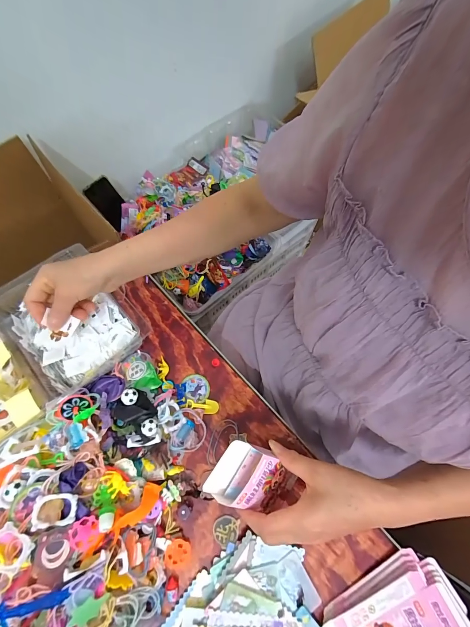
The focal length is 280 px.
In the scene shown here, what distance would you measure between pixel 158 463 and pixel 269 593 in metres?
0.20

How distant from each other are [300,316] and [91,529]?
1.087 feet

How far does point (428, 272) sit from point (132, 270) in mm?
317

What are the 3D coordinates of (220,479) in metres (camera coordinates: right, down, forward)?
(-0.016, 0.184, 0.307)

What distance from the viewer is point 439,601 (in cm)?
31.8

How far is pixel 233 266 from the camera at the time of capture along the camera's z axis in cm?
72.9

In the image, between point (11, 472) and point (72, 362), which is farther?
point (72, 362)

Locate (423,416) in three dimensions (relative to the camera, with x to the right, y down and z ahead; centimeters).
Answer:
(15.7, 8.5, 23.0)

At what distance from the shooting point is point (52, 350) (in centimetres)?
39.9

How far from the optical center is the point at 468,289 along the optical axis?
18.9cm

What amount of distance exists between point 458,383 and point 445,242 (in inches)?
4.23

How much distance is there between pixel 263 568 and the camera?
33.4 cm

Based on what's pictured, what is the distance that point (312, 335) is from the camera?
0.959 feet

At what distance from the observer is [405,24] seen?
0.17 metres

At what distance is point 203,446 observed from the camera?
1.303 feet

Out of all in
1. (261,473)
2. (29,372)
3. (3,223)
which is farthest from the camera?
(3,223)

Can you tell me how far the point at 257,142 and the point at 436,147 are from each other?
3.004ft

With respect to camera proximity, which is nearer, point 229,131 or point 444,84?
point 444,84

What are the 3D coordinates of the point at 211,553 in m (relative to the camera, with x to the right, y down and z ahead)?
(-0.030, 0.305, 0.352)

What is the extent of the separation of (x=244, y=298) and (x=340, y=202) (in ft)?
1.21

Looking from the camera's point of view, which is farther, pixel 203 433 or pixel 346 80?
pixel 203 433

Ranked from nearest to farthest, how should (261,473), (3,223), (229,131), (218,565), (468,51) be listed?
(468,51) → (261,473) → (218,565) → (3,223) → (229,131)

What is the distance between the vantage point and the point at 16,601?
0.896 ft
